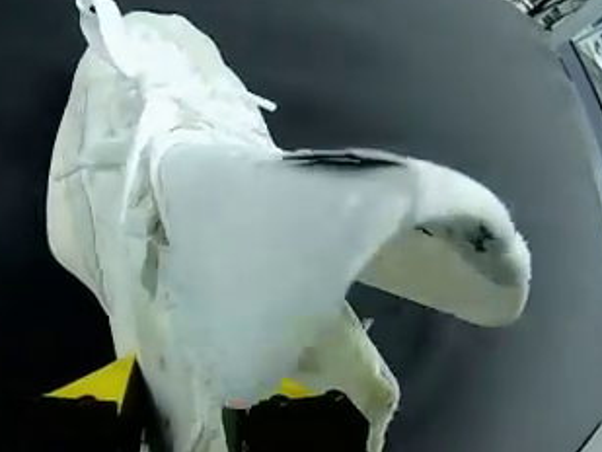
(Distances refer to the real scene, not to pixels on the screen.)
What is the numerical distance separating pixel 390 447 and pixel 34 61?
30.9 centimetres

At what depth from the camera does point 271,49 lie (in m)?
0.263

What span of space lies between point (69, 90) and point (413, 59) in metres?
0.292

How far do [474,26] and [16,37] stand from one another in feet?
1.670

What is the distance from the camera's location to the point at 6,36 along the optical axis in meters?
0.172

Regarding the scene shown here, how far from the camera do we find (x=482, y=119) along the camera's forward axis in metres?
0.379

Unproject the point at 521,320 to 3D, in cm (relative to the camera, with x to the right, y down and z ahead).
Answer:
(20.3, 8.4, 32.6)

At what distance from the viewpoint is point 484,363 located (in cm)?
28.6

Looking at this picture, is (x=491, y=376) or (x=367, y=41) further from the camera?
(x=367, y=41)

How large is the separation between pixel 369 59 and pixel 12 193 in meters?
0.274

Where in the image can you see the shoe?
(211, 211)

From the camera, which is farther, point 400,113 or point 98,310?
point 400,113

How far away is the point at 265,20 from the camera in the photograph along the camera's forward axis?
0.883 feet

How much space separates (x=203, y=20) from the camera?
24.2 cm

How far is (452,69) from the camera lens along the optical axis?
38.0 cm

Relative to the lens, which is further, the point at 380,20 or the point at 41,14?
the point at 380,20

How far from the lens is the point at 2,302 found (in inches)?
5.68

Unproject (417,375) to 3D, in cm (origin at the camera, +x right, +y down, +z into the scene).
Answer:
(8.0, 9.4, 24.9)
